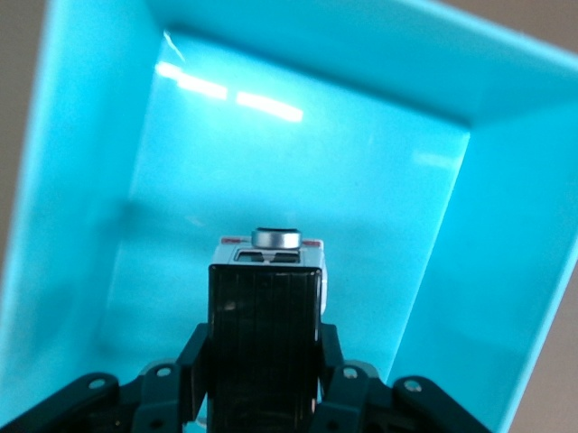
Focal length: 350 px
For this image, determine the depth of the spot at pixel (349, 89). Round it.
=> 9 in.
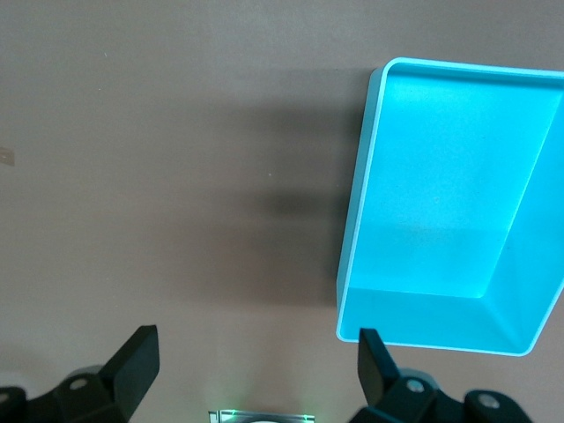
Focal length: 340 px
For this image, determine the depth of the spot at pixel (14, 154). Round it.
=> 17 in.
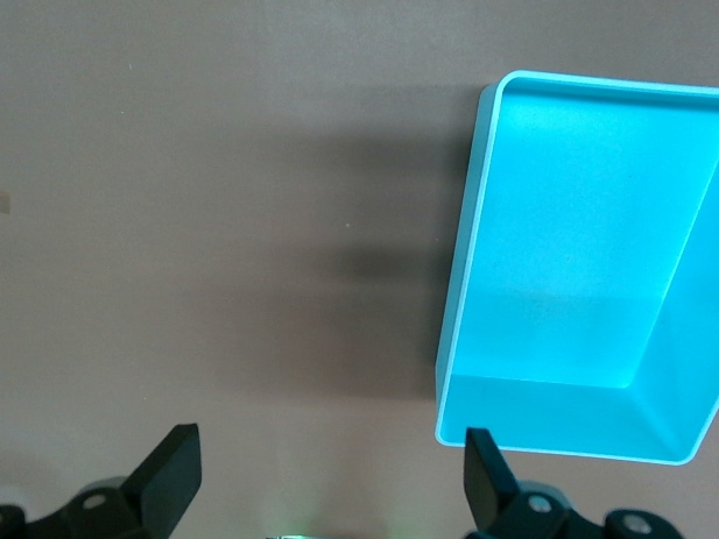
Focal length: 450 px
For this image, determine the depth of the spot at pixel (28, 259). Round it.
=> 19 in.
